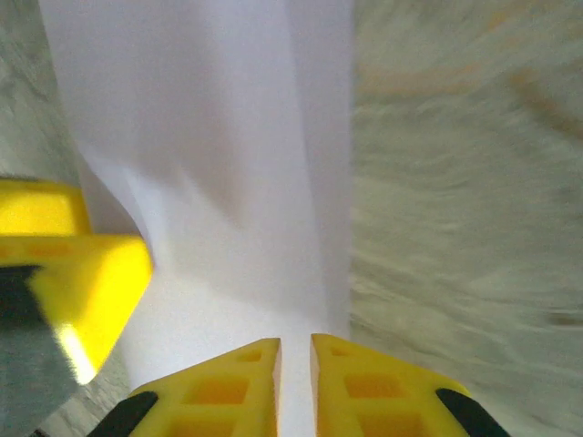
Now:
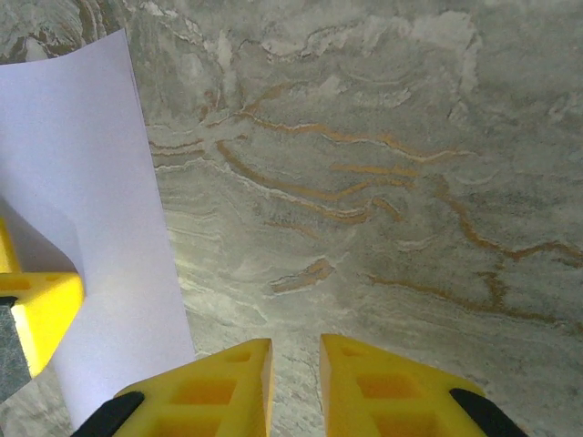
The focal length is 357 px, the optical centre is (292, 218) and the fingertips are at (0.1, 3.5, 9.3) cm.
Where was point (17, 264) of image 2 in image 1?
[90, 228]
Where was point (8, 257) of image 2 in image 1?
[74, 221]
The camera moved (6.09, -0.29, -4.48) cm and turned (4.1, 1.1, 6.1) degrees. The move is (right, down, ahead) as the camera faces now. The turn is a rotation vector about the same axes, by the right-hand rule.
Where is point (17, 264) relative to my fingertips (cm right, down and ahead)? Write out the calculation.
In image 1: (90, 228)
Lens distortion: small
With the camera's turn undone = (90, 228) rotated by (-4.1, -1.1, -6.1) degrees = (83, 276)
Disparity in x = 83 - 17 = 66 px
Pixels from centre = 83 - 292 = -209 px
Depth = (focal length * move right - pixels from centre * move ahead) / disparity = (357 * 6.09 - (-209) * (-4.48)) / 66 = (2174.13 - 936.32) / 66 = 1237.81 / 66 = 18.8 cm
Right of the camera: about -14.7 cm
Down from the camera: about 2.4 cm
Offset = (right, down, depth) - fingertips = (-14.7, 2.4, 18.8) - (0.1, 3.5, 9.3) = (-14.8, -1.1, 9.5) cm
Would the fingertips close on that exact spot? no
